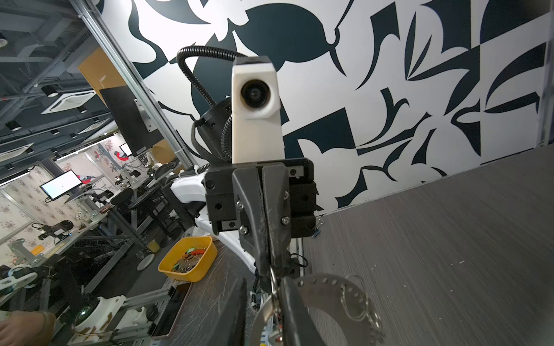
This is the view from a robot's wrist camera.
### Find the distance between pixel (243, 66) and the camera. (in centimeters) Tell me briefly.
From the viewpoint of this photo, pixel (243, 66) is 13.7 centimeters away.

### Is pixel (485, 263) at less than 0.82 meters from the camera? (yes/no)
yes

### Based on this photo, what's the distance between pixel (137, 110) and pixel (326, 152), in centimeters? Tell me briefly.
Between pixel (137, 110) and pixel (326, 152), the distance is 68.0 centimeters.

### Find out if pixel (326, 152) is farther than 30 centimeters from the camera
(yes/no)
yes

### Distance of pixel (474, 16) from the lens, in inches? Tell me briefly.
The estimated depth of pixel (474, 16) from the camera is 18.0 inches.

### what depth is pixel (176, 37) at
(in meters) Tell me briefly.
Seen from the camera, pixel (176, 37) lies at a depth of 0.548 meters.

